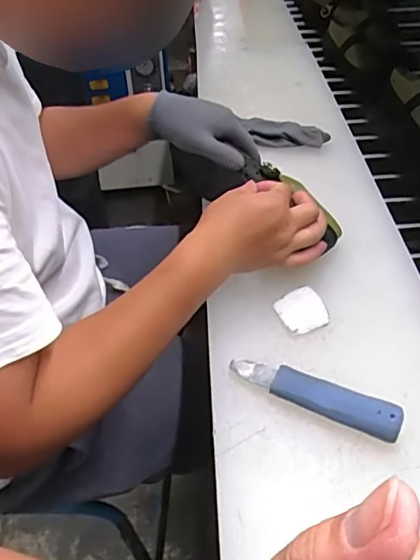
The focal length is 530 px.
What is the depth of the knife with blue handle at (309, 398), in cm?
48.0
